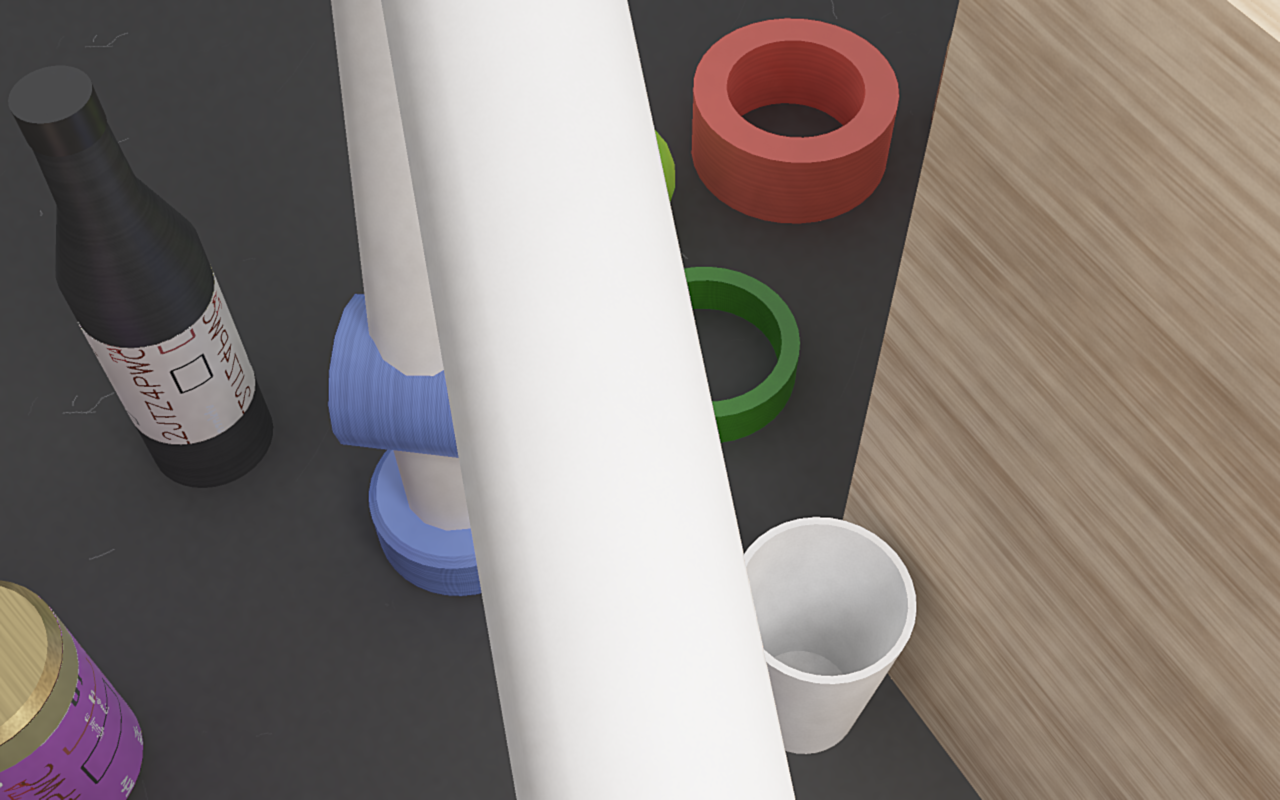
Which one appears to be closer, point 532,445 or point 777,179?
point 532,445

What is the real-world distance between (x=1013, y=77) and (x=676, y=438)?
176 mm

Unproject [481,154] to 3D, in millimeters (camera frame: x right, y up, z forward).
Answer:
(-28, 44, 253)

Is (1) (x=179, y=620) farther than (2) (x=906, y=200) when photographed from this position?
No

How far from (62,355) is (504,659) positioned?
1.867ft

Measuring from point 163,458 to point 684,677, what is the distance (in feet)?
1.644

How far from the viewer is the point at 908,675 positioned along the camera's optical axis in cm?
61.4

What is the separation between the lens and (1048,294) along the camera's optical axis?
396mm

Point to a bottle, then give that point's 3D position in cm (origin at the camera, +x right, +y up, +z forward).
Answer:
[142, 291], at (-20.2, 4.4, 57.4)

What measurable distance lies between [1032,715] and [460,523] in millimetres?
258

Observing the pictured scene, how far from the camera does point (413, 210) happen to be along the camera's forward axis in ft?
1.644

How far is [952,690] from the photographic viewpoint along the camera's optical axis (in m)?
0.578

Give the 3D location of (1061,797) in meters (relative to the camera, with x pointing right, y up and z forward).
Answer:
(0.158, -0.149, 0.532)

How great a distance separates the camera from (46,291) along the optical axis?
2.498 feet

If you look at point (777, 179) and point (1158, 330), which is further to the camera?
point (777, 179)

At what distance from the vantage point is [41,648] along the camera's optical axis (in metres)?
0.525

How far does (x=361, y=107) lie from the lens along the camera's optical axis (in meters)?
0.480

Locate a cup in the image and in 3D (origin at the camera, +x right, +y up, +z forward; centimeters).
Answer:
[827, 623], at (8.1, -9.7, 61.4)

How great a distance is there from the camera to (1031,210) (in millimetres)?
385
